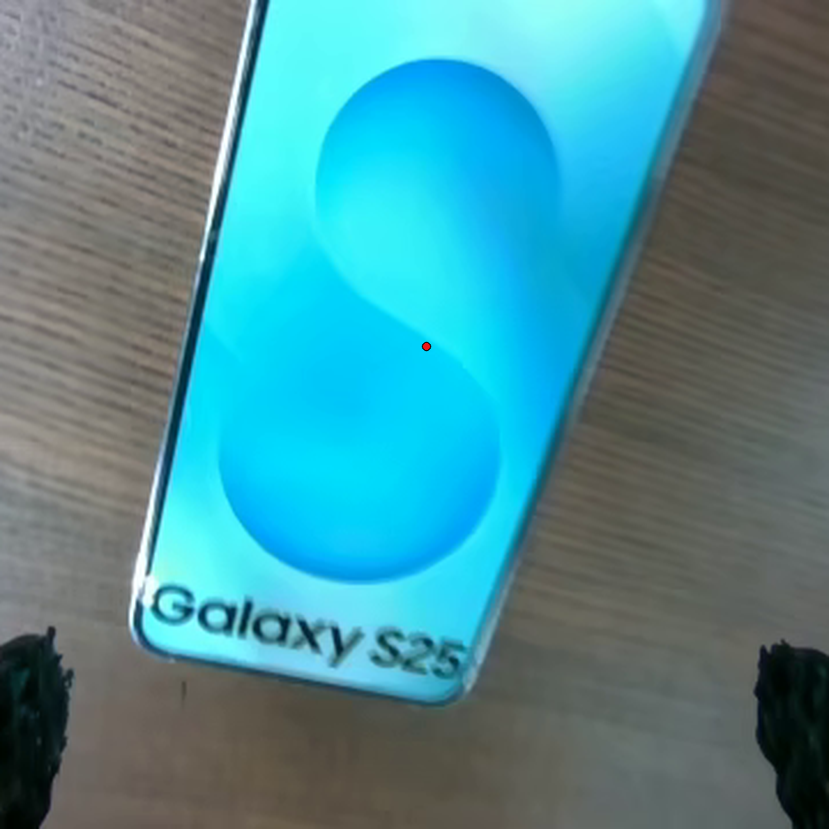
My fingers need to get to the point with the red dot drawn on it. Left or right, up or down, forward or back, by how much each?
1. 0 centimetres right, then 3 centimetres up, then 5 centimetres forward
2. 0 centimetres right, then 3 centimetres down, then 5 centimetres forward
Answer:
1
